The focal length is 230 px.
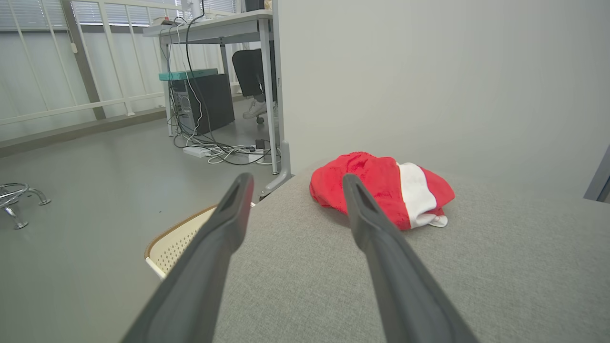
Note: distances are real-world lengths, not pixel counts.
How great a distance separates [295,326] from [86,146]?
2.547 metres

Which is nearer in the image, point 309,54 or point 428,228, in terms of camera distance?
point 428,228

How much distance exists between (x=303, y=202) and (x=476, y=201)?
0.903 feet

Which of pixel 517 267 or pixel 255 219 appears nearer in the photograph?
pixel 517 267

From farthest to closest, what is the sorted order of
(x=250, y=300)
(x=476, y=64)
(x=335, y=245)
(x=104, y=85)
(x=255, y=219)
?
(x=104, y=85), (x=476, y=64), (x=255, y=219), (x=335, y=245), (x=250, y=300)

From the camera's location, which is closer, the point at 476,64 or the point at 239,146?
the point at 476,64

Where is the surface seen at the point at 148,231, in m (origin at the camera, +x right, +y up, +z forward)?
(-0.626, -0.268, 0.908)

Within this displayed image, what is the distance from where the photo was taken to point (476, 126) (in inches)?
25.68

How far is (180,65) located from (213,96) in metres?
1.043

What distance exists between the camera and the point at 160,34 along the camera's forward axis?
149.8cm

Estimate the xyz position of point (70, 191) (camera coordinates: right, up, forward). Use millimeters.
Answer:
(-1317, -151, 1240)

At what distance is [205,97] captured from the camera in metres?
1.840

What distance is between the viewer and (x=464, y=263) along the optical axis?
25.5 centimetres

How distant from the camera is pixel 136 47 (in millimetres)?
2223

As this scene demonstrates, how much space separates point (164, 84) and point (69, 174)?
0.872 meters

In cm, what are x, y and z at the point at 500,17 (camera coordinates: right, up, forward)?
(47.2, 35.8, 54.1)

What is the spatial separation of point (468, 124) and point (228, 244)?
77.6 centimetres

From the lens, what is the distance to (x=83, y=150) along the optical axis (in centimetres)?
183.2

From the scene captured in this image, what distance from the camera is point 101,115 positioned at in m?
2.229

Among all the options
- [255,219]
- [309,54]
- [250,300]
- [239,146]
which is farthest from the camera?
[239,146]

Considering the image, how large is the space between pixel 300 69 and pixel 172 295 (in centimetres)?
91.3

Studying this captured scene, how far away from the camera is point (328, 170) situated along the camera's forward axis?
0.381 metres

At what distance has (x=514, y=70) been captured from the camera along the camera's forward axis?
562 millimetres
